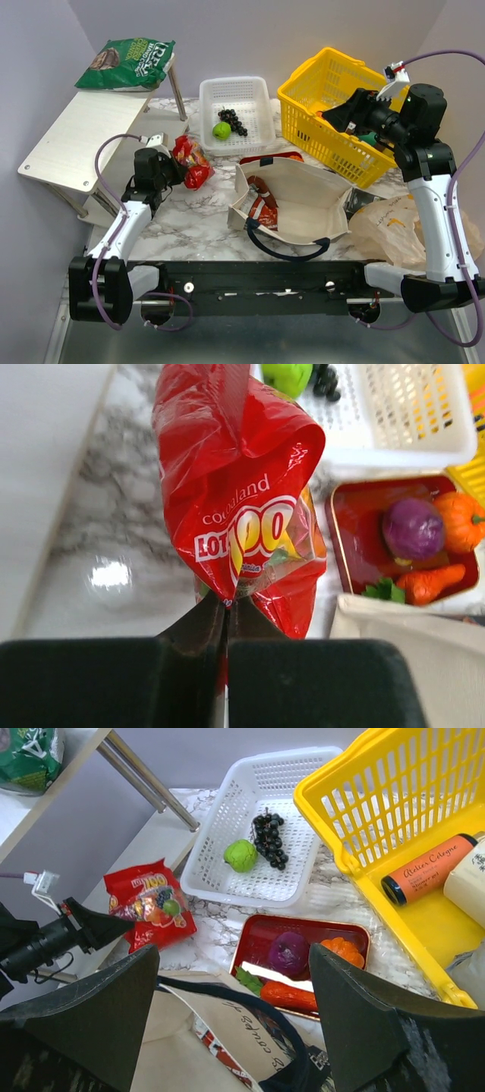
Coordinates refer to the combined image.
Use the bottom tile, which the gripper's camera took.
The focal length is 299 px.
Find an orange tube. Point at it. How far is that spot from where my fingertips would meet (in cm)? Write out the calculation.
Where the fingertips would meet: pixel (232, 950), depth ≈ 14.9 cm
Orange tube: pixel (428, 868), depth ≈ 44.4 cm
Ahead = object depth - fingertip depth = 44.4 - 14.9 = 29.5 cm
Right of the fingertips ≈ 28.3 cm
Down from the fingertips ≈ -8.4 cm
Straight-line distance = √(ahead² + right² + down²) = √(29.5² + 28.3² + (-8.4)²) = 41.7 cm
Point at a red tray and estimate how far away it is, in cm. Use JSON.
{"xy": [255, 937], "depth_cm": 59.3}
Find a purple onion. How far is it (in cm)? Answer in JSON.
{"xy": [289, 953], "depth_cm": 49.2}
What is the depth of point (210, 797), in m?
0.843
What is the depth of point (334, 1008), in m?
0.108
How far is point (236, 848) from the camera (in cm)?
61.8
